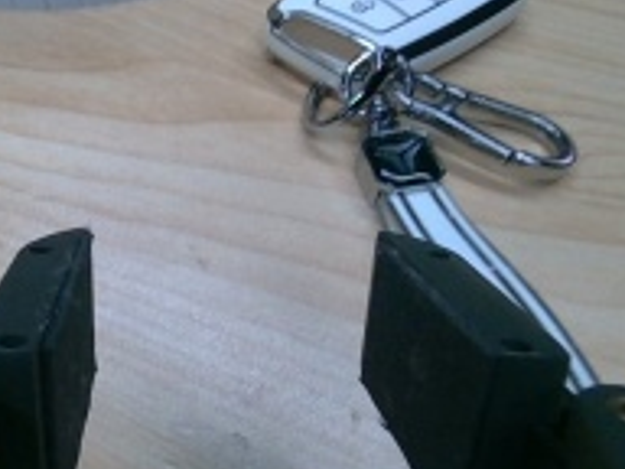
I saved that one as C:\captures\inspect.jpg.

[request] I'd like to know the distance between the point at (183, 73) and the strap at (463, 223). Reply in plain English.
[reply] The distance separating the point at (183, 73) and the strap at (463, 223) is roughly 3 inches.
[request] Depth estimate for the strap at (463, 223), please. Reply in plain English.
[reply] Along the camera's viewing axis, the strap at (463, 223) is 6 inches out.
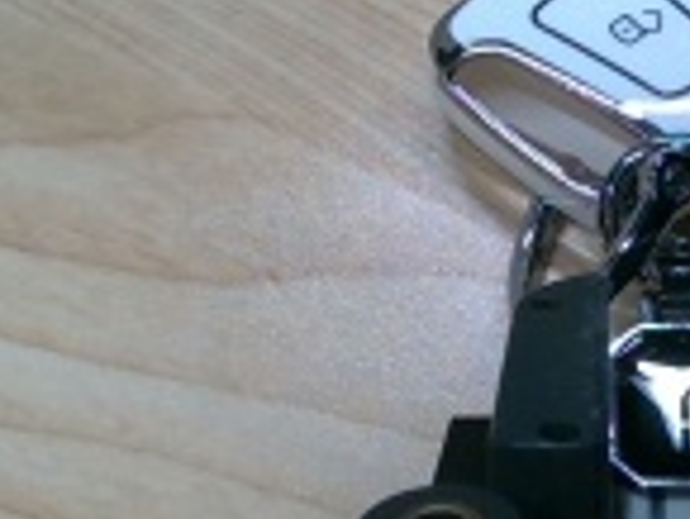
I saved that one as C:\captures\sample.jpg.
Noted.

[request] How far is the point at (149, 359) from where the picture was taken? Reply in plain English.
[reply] The distance from the camera to the point at (149, 359) is 5 inches.
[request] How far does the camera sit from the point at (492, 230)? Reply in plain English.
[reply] Seen from the camera, the point at (492, 230) lies at a depth of 5 inches.
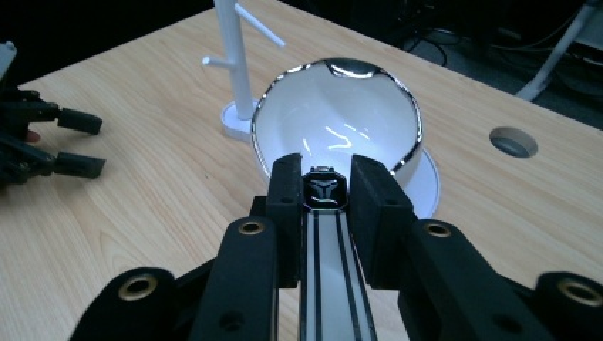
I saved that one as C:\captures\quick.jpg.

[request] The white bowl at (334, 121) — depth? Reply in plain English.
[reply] The white bowl at (334, 121) is at a depth of 12 inches.
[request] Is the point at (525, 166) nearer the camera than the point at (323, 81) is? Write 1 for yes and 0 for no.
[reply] 0
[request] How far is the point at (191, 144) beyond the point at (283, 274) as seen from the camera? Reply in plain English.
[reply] Measured from the camera, the point at (191, 144) sits behind the point at (283, 274) by 11 inches.
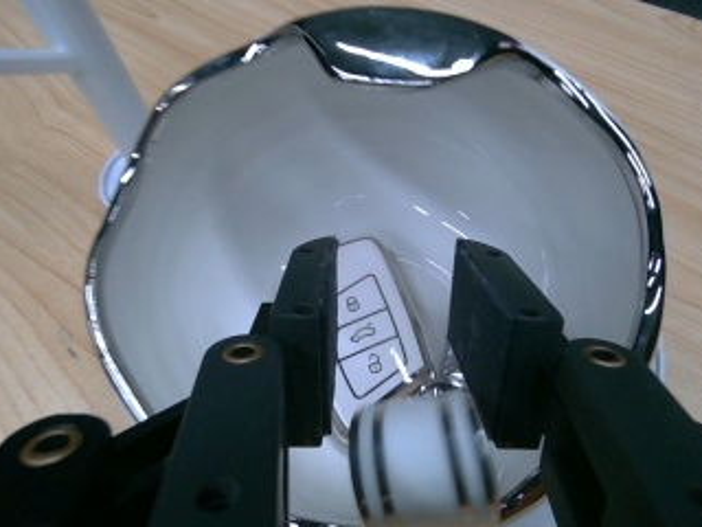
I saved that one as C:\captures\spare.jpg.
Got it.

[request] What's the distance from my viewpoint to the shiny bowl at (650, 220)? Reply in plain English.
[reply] Measured from the camera, the shiny bowl at (650, 220) is 4 inches away.
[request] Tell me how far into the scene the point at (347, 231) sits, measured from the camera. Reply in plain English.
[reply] Seen from the camera, the point at (347, 231) lies at a depth of 7 inches.
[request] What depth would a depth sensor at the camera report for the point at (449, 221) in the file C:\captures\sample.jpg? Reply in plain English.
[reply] The z-distance from the camera to the point at (449, 221) in the file C:\captures\sample.jpg is 5 inches.
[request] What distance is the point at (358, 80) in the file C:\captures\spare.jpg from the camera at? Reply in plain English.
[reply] The photo places the point at (358, 80) in the file C:\captures\spare.jpg at a depth of 4 inches.
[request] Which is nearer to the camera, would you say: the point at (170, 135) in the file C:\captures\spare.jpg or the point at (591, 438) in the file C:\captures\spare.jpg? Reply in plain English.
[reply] For the point at (170, 135) in the file C:\captures\spare.jpg versus the point at (591, 438) in the file C:\captures\spare.jpg, closer to the camera is the point at (591, 438) in the file C:\captures\spare.jpg.
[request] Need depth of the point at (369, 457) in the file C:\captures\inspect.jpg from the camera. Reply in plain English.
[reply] Looking through the camera, the point at (369, 457) in the file C:\captures\inspect.jpg is about 5 inches away.
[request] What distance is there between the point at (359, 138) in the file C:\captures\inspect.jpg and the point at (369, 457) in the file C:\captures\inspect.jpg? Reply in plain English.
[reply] The direct distance between the point at (359, 138) in the file C:\captures\inspect.jpg and the point at (369, 457) in the file C:\captures\inspect.jpg works out to 3 inches.
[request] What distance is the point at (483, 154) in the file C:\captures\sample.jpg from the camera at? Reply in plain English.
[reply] The range from the camera to the point at (483, 154) in the file C:\captures\sample.jpg is 5 inches.
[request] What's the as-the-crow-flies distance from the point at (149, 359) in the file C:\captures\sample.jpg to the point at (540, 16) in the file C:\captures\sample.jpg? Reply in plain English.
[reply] The 3D distance between the point at (149, 359) in the file C:\captures\sample.jpg and the point at (540, 16) in the file C:\captures\sample.jpg comes to 2 inches.
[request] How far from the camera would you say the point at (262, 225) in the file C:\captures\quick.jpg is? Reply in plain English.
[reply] Relative to the camera, the point at (262, 225) in the file C:\captures\quick.jpg sits at a depth of 3 inches.
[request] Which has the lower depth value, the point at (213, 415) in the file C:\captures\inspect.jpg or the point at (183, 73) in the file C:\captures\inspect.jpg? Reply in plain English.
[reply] Of the two, the point at (213, 415) in the file C:\captures\inspect.jpg and the point at (183, 73) in the file C:\captures\inspect.jpg, the one nearest the camera is the point at (213, 415) in the file C:\captures\inspect.jpg.
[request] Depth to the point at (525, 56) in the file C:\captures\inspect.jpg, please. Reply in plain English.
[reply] By my estimate, the point at (525, 56) in the file C:\captures\inspect.jpg is 8 inches from the camera.
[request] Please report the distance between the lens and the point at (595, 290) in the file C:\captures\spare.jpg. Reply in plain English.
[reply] The point at (595, 290) in the file C:\captures\spare.jpg lies at roughly 4 inches from the camera.
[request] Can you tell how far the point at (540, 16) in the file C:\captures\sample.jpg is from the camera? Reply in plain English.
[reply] From where the picture was taken, the point at (540, 16) in the file C:\captures\sample.jpg is about 5 inches away.
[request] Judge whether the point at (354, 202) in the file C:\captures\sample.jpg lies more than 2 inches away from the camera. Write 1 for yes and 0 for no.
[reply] 1
